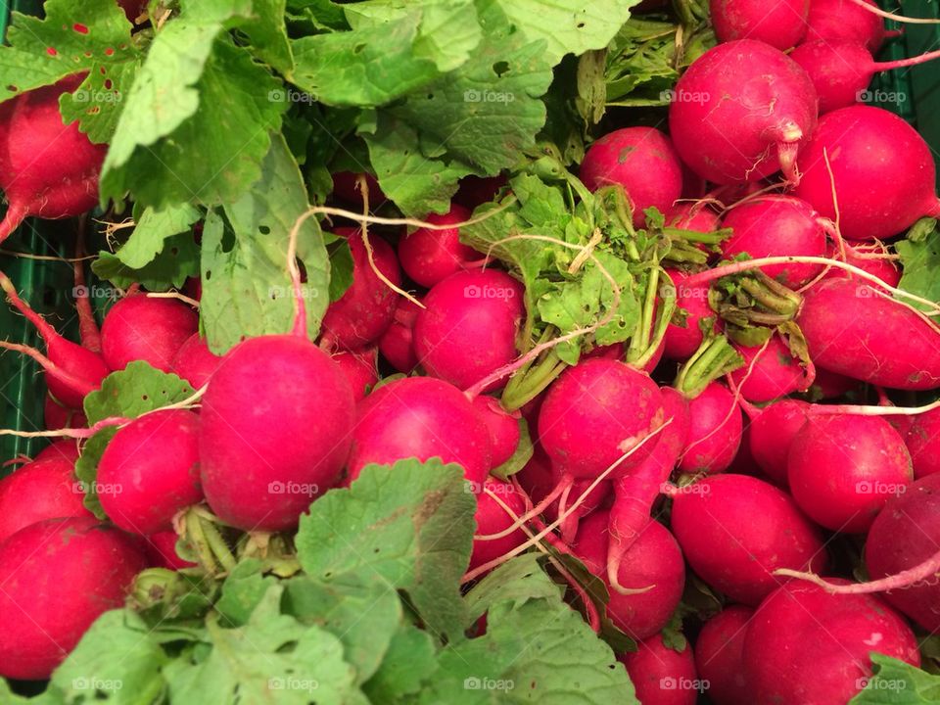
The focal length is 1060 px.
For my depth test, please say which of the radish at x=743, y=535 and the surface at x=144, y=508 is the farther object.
radish at x=743, y=535
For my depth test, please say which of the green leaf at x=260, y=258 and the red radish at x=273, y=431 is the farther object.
green leaf
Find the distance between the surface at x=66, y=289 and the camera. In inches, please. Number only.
11.6
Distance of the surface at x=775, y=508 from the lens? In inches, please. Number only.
10.5
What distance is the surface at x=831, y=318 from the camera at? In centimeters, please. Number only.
27.4
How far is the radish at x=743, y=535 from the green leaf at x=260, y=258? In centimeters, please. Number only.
13.6
